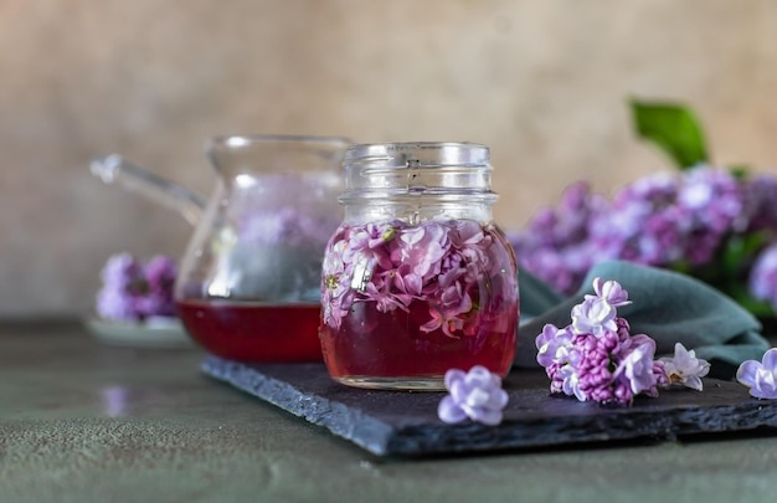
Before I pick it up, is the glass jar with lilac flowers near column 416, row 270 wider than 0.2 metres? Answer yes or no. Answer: No.
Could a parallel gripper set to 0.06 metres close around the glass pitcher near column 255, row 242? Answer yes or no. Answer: No.
